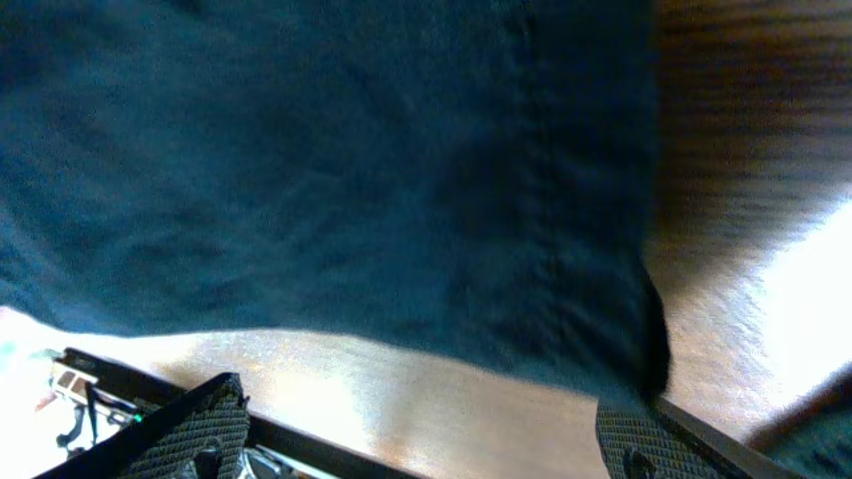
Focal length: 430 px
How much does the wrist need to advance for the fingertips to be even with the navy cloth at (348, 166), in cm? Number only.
0.5

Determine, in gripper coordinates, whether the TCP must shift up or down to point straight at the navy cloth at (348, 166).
up

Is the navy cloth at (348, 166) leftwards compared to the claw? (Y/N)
Y

